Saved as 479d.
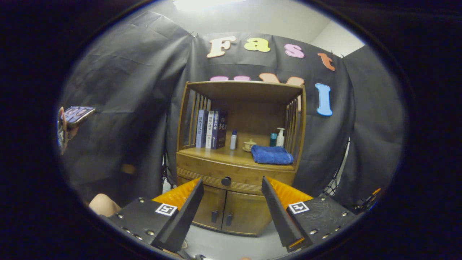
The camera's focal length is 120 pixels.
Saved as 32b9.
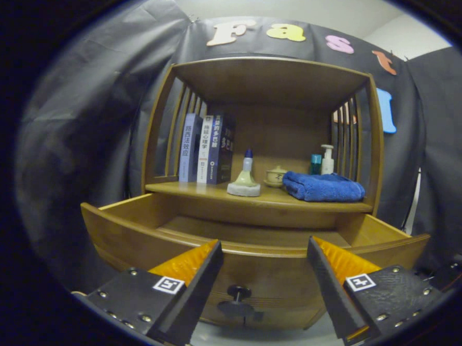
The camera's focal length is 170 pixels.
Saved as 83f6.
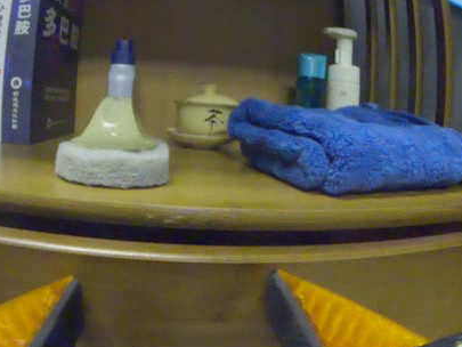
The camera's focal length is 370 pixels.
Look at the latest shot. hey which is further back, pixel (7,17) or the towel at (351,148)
Pixel (7,17).
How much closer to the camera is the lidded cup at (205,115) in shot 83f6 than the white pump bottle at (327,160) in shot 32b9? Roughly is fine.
11 cm.
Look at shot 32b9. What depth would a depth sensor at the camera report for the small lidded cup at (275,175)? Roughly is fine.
54 cm.
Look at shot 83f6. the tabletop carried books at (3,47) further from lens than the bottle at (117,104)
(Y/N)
Y.
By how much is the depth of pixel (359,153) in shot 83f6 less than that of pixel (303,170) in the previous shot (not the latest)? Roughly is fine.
41 cm.
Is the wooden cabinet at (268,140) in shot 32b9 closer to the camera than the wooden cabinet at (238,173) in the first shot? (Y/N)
N.
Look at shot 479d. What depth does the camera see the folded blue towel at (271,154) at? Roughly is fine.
48 cm.
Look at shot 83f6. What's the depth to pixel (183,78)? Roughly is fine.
52 cm.
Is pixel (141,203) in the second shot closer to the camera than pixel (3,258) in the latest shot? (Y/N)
N.
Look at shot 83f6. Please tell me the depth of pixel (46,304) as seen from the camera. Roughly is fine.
12 cm.
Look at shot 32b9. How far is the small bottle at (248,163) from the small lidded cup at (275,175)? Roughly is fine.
10 cm.
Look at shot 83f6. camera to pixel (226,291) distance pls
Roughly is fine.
15 cm.
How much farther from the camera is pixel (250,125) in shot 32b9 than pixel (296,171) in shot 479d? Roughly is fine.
27 cm.
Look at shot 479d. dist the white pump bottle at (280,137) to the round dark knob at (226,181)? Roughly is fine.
44 cm.
